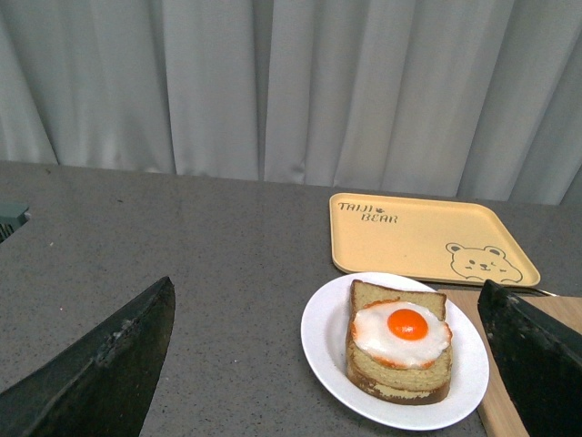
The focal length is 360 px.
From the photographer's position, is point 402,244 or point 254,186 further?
point 254,186

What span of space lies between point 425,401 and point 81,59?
29.95 inches

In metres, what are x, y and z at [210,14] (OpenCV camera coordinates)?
(-0.131, -0.342, 0.587)

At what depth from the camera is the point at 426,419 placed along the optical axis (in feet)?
1.083

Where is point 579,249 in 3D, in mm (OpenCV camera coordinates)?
(499, 45, 620)

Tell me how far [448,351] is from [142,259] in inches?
16.44

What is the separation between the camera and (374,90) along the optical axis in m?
0.636

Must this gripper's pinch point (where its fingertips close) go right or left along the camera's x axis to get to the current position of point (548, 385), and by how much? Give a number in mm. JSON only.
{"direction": "right", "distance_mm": 43}

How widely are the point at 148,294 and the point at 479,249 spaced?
62.0cm

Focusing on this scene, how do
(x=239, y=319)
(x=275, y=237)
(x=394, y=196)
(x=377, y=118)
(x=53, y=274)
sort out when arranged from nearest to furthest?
(x=239, y=319) < (x=53, y=274) < (x=275, y=237) < (x=377, y=118) < (x=394, y=196)

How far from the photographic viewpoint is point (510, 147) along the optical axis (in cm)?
69.3

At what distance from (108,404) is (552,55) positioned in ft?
2.547

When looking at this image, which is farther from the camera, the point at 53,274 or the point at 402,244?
the point at 402,244

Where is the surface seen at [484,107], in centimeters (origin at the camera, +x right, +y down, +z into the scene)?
(36.4, -21.8, 67.7)

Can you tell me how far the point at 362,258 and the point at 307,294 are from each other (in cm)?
12.2

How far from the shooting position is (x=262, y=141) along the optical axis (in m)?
0.727

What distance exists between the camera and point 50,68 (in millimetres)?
672

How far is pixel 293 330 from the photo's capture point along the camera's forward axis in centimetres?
43.5

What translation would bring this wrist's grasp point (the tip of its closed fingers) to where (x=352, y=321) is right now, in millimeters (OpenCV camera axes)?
(54, 83, 276)

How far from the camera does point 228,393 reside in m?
0.362

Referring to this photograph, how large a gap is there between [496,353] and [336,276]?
436 mm

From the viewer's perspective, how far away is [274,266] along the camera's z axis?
53.3 cm

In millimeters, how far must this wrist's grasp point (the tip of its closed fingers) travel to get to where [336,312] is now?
349

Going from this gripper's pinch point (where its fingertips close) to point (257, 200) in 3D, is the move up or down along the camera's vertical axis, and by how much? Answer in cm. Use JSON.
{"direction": "up", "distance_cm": 6.3}

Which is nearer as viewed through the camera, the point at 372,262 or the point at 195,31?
the point at 372,262

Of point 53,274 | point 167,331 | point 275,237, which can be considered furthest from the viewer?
point 275,237

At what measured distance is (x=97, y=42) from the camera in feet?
2.008
